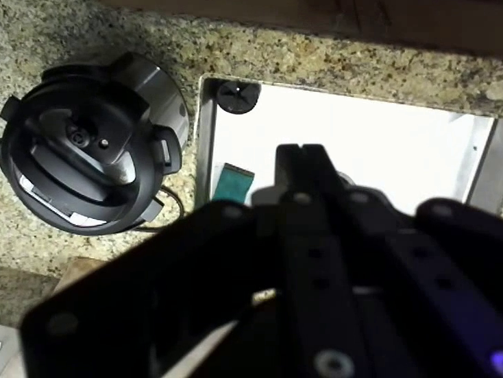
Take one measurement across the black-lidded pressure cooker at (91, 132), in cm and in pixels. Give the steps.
Real span ≈ 23.7 cm
Endpoints: (78, 64), (110, 233)
Span in the image = √((110 - 78)² + (233 - 64)²) = 172 px
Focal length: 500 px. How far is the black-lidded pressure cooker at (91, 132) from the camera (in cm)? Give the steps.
Distance from the camera = focal length · real span / span in the image = 500 · 23.7 / 172 = 68.9 cm
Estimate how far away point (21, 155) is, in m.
0.676
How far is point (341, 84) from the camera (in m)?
0.771
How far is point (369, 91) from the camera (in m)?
0.765
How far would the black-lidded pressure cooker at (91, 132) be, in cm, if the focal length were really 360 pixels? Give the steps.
Distance from the camera = focal length · real span / span in the image = 360 · 23.7 / 172 = 49.6 cm
